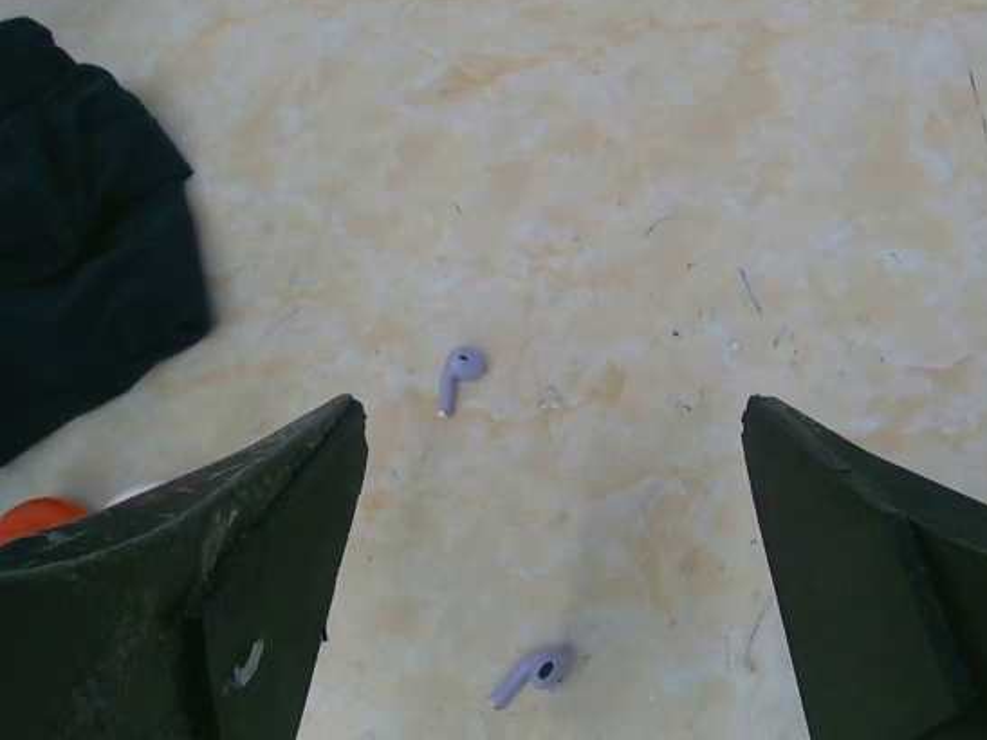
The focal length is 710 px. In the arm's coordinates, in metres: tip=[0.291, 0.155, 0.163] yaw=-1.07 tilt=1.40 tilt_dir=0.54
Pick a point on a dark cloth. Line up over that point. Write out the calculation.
Dark cloth: pixel (101, 278)
Going straight down, the gripper lands at: (628, 552)
Offset right in the picture ≈ -0.243 m
Offset up in the picture ≈ 0.123 m
Picture right, in the arm's axes = (cos(yaw), sin(yaw)) = (cos(-1.07), sin(-1.07)) = (0.480, -0.877)
Picture up, in the arm's axes = (-sin(yaw), cos(yaw)) = (0.877, 0.480)
Move = offset right * picture right + offset up * picture up = -0.243 * (0.480, -0.877) + 0.123 * (0.877, 0.480) = (-0.009, 0.272) m
New position = tip + move = (0.291, 0.155) + (-0.009, 0.272) = (0.282, 0.427) m
Distance to move = sqrt((-0.009)^2 + 0.272^2) = 0.272 m
Lined up to begin with (within 0.02 m)? 0.272 >= 0.02, so no
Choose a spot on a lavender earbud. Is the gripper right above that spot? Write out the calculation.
Lavender earbud: pixel (466, 361)
Going straight down, the gripper lands at: (628, 552)
Offset right in the picture ≈ -0.069 m
Offset up in the picture ≈ 0.081 m
Picture right, in the arm's axes = (cos(yaw), sin(yaw)) = (cos(-1.07), sin(-1.07)) = (0.480, -0.877)
Picture up, in the arm's axes = (-sin(yaw), cos(yaw)) = (0.877, 0.480)
Move = offset right * picture right + offset up * picture up = -0.069 * (0.480, -0.877) + 0.081 * (0.877, 0.480) = (0.038, 0.099) m
New position = tip + move = (0.291, 0.155) + (0.038, 0.099) = (0.329, 0.254) m
Distance to move = sqrt(0.038^2 + 0.099^2) = 0.106 m
Lined up (within 0.02 m)? 0.106 >= 0.02, so no
